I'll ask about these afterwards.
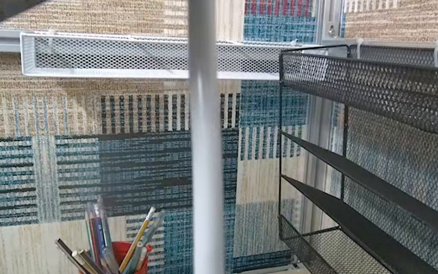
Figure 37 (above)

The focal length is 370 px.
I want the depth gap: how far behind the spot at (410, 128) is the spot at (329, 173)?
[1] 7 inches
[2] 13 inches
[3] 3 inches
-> [1]
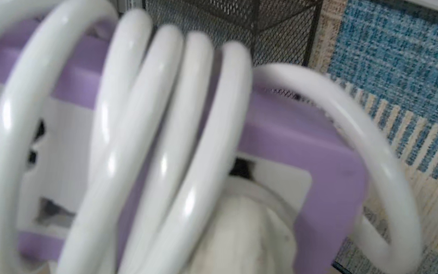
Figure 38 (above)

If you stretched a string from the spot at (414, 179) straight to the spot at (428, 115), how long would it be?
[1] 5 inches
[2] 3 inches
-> [2]
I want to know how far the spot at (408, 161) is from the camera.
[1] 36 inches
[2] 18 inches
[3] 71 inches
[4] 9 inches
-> [2]
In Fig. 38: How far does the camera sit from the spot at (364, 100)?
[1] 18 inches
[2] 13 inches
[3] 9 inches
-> [1]
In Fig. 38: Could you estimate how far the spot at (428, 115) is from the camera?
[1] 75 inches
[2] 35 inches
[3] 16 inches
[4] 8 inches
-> [3]
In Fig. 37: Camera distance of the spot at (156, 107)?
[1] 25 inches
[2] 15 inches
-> [1]
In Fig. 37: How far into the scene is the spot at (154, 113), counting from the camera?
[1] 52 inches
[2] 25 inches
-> [2]
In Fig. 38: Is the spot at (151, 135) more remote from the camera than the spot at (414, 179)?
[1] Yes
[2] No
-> [2]
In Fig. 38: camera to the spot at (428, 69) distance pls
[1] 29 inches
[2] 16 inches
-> [2]
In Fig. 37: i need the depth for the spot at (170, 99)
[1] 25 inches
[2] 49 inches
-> [1]
